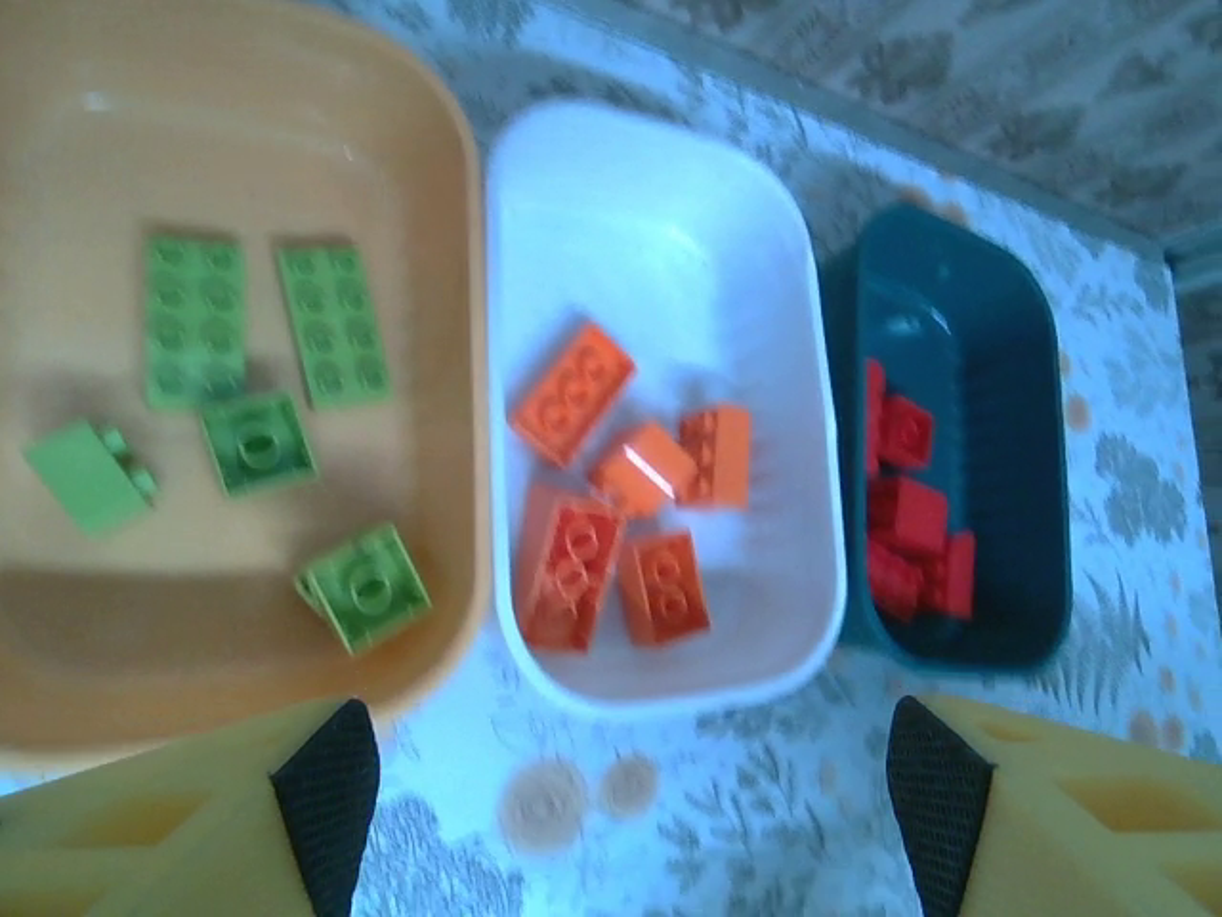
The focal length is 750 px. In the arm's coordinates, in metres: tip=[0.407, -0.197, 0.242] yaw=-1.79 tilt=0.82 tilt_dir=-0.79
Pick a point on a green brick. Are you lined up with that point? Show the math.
Green brick: at (193, 276)
Going straight down, the gripper lands at: (353, 666)
Error right in the picture ≈ -0.061 m
Error up in the picture ≈ 0.141 m
Picture right, in the arm's axes = (cos(yaw), sin(yaw)) = (cos(-1.79), sin(-1.79)) = (-0.217, -0.976)
Picture up, in the arm's axes = (-sin(yaw), cos(yaw)) = (0.976, -0.217)
Move = error right × picture right + error up × picture up = -0.061 × (-0.217, -0.976) + 0.141 × (0.976, -0.217) = (0.151, 0.029) m
Goal = tip + move = (0.407, -0.197) + (0.151, 0.029) = (0.558, -0.168) m
Length of the move = √(0.151² + 0.029²) = 0.154 m
Lined up (within 0.02 m)? 0.154 ≥ 0.02, so no
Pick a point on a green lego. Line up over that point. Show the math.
Green lego: at (325, 285)
Going straight down, the gripper lands at: (353, 666)
Error right in the picture ≈ -0.016 m
Error up in the picture ≈ 0.146 m
Picture right, in the arm's axes = (cos(yaw), sin(yaw)) = (cos(-1.79), sin(-1.79)) = (-0.217, -0.976)
Picture up, in the arm's axes = (-sin(yaw), cos(yaw)) = (0.976, -0.217)
Move = error right × picture right + error up × picture up = -0.016 × (-0.217, -0.976) + 0.146 × (0.976, -0.217) = (0.146, -0.016) m
Goal = tip + move = (0.407, -0.197) + (0.146, -0.016) = (0.553, -0.213) m
Length of the move = √(0.146² + (-0.016)²) = 0.147 m
Lined up before the move (within 0.02 m)? 0.147 ≥ 0.02, so no
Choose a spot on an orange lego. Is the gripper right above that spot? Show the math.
Orange lego: at (583, 383)
Going straight down, the gripper lands at: (353, 666)
Error right in the picture ≈ 0.096 m
Error up in the picture ≈ 0.120 m
Picture right, in the arm's axes = (cos(yaw), sin(yaw)) = (cos(-1.79), sin(-1.79)) = (-0.217, -0.976)
Picture up, in the arm's axes = (-sin(yaw), cos(yaw)) = (0.976, -0.217)
Move = error right × picture right + error up × picture up = 0.096 × (-0.217, -0.976) + 0.120 × (0.976, -0.217) = (0.096, -0.120) m
Goal = tip + move = (0.407, -0.197) + (0.096, -0.120) = (0.503, -0.317) m
Length of the move = √(0.096² + (-0.120)²) = 0.154 m
Lined up (within 0.02 m)? 0.154 ≥ 0.02, so no
